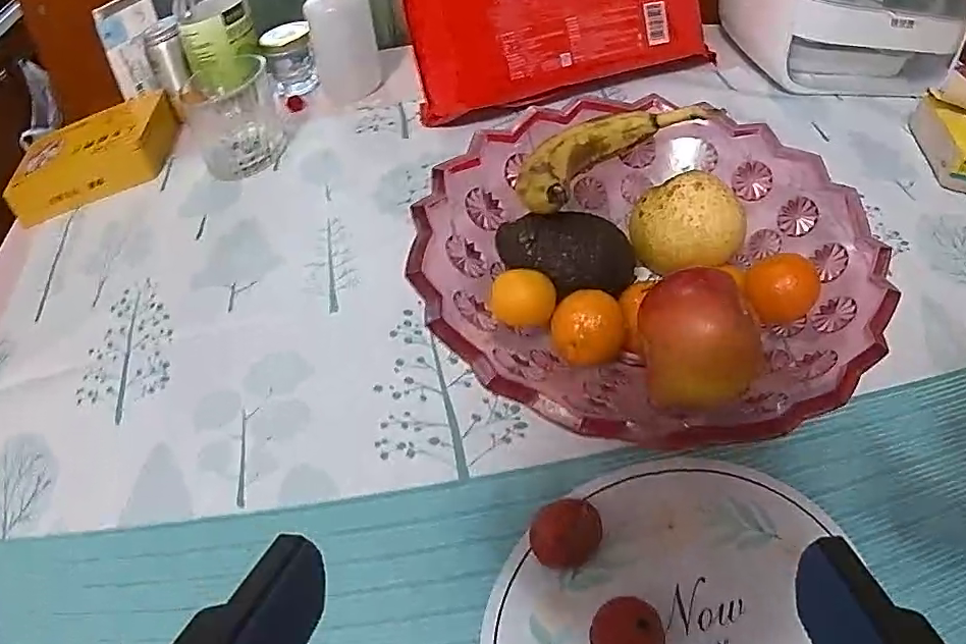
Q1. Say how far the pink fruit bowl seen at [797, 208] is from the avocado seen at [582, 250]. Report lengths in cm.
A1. around 15.4 cm

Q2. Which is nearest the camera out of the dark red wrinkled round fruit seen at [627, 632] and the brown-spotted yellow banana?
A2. the dark red wrinkled round fruit

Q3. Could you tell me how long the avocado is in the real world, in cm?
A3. around 7.5 cm

